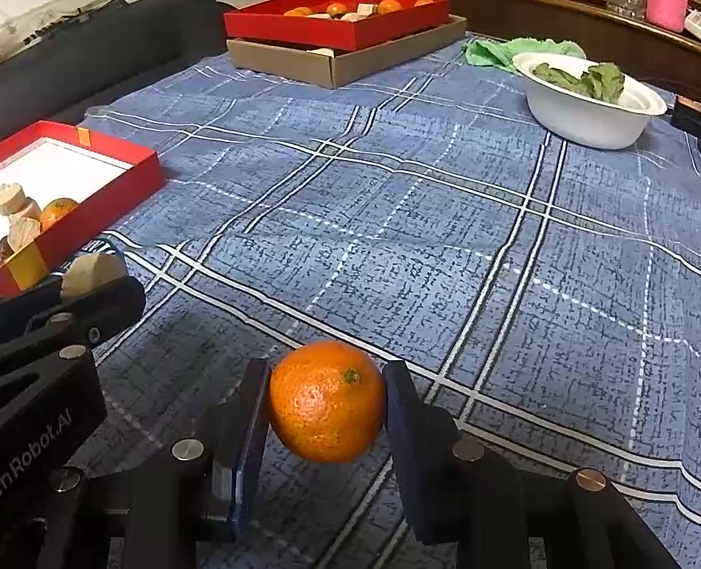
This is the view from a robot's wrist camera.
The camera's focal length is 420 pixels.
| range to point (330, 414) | 9.7 cm |
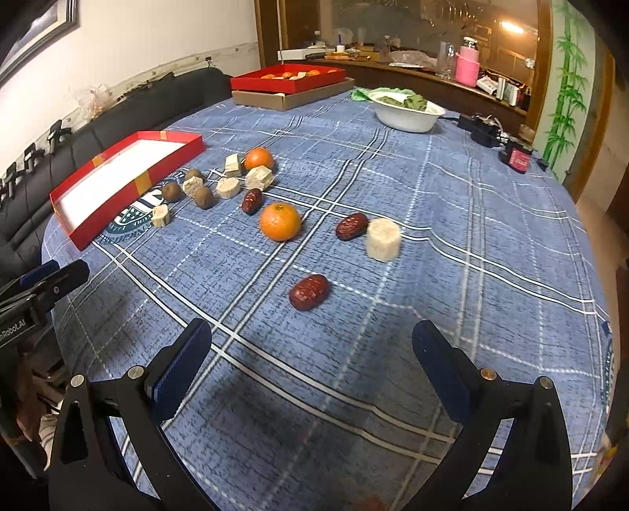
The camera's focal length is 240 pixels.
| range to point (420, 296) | 16.0 cm |
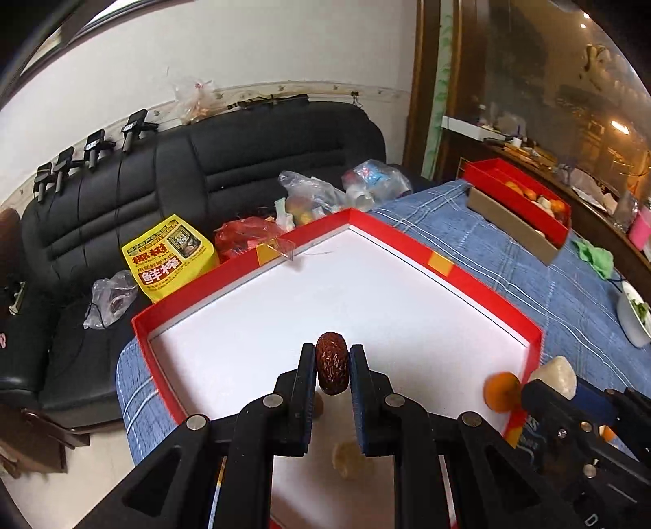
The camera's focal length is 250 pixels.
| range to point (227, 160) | 81.6 cm |
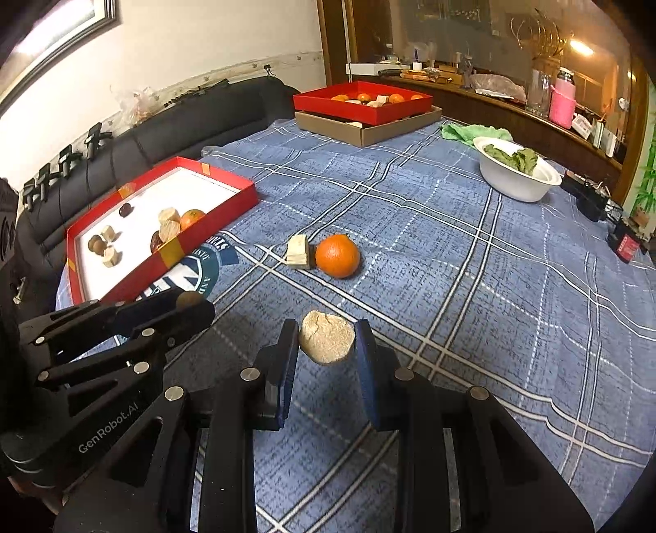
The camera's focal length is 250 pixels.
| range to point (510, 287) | 17.9 cm |
